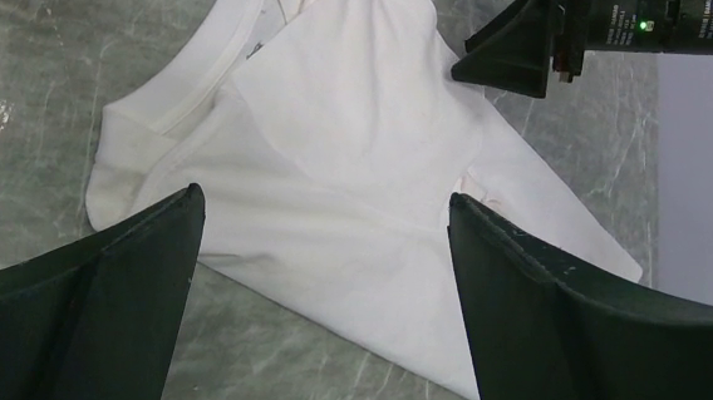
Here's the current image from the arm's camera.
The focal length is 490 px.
| the white cloth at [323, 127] horizontal side vs hand | left |
| fingertip approach offset of the white cloth | 16.0cm |
